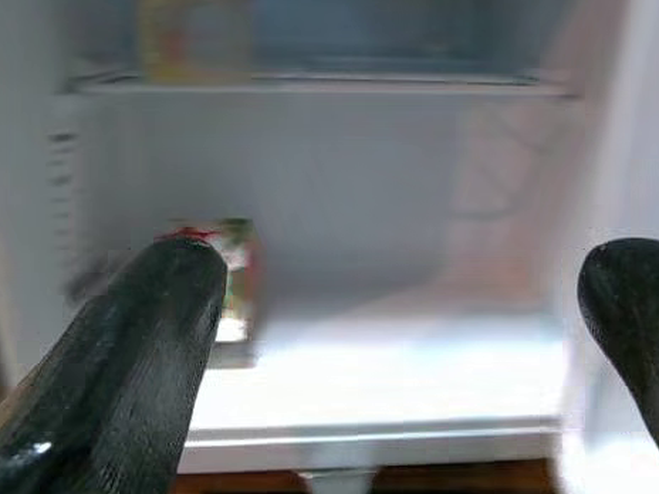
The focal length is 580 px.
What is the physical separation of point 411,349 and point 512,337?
0.084m

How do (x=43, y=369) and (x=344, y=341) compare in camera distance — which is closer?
(x=43, y=369)

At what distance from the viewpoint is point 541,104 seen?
0.436m

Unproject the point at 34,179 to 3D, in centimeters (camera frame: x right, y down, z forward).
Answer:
(-16.9, -3.9, 33.9)

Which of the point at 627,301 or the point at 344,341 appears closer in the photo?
the point at 627,301

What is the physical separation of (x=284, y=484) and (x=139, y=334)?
13.64 inches

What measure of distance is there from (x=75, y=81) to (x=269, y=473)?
0.937 ft

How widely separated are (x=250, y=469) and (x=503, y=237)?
296mm

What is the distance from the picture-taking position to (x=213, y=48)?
38.7 cm

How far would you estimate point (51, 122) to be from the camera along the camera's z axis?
353 millimetres

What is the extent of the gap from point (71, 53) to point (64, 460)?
14.68 inches

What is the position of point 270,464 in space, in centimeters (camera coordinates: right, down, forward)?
(-3.7, 13.8, 37.5)

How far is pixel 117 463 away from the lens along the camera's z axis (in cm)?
6.4

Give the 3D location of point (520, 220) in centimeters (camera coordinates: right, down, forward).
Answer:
(16.8, -2.3, 49.7)

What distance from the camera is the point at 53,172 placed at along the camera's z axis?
35.8 centimetres

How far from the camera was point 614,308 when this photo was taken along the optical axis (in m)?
0.089

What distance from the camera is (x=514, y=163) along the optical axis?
1.611ft

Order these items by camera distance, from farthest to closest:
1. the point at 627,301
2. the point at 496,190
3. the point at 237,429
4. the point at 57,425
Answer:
the point at 496,190 → the point at 237,429 → the point at 627,301 → the point at 57,425

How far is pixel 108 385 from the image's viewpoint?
0.064 meters

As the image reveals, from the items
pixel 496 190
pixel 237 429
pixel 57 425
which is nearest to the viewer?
pixel 57 425

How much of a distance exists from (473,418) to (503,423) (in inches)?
0.78

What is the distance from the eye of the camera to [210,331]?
9.5 cm
